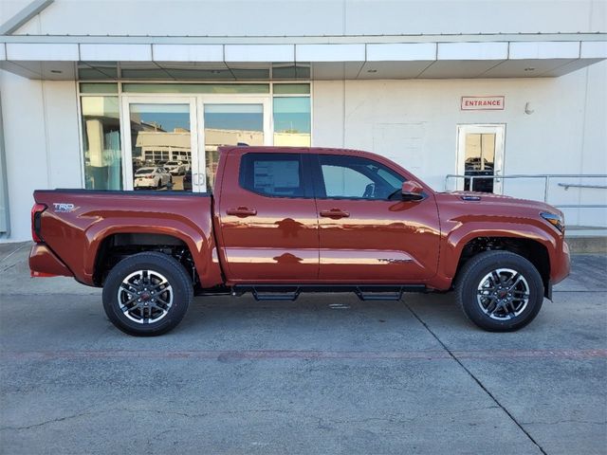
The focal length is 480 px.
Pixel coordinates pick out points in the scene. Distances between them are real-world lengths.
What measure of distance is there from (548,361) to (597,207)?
21.2 ft

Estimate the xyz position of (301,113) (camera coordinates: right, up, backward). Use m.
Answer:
(-0.05, 2.49, -10.45)

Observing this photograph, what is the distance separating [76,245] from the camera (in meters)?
4.81

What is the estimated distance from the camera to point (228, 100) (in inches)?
409

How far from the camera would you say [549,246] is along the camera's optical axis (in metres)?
5.00

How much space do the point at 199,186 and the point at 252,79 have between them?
2585 millimetres

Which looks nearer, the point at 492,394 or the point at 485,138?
the point at 492,394

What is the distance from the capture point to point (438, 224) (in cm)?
491

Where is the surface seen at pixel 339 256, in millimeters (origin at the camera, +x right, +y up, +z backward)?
(364, -296, -4910)

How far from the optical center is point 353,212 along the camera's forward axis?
489 cm

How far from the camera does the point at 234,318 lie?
220 inches

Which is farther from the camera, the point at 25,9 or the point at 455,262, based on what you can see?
the point at 25,9

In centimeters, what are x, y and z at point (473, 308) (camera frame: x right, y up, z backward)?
(175, -84, -495)

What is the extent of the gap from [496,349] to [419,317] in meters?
1.15

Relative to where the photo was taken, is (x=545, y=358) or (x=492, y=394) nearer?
(x=492, y=394)

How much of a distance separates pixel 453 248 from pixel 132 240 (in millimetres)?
3339

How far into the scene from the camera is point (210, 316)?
18.6 ft

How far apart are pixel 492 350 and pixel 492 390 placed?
89 cm

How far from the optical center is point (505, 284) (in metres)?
4.95

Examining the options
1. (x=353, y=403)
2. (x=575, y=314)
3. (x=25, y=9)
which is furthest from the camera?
(x=25, y=9)

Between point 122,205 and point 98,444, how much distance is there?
2.45 m

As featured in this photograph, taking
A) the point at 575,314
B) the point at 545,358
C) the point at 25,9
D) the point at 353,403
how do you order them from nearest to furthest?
the point at 353,403 → the point at 545,358 → the point at 575,314 → the point at 25,9

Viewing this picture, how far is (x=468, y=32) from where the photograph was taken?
9.99m
